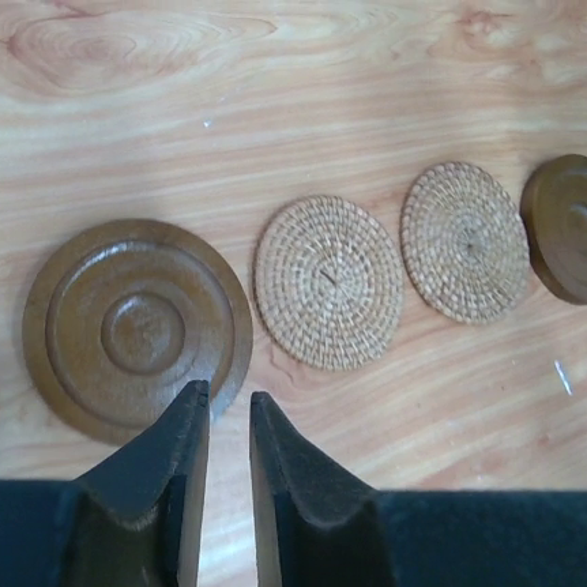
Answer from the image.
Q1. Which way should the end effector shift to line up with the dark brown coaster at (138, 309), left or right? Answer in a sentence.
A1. From the hand's current position, the dark brown coaster at (138, 309) is to the left.

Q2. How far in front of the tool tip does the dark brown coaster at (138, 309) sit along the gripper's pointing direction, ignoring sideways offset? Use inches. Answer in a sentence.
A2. The forward distance from the fingertips along the gripper's axis to the dark brown coaster at (138, 309) is 3.5 in.

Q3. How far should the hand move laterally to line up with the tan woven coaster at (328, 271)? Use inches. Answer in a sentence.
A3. The side offset from the fingertips to the tan woven coaster at (328, 271) works out to 2.1 in right.

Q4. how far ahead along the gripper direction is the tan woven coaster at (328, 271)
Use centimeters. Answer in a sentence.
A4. Along the gripper's pointing direction, the tan woven coaster at (328, 271) lies ahead of the fingertips by 13.8 cm.

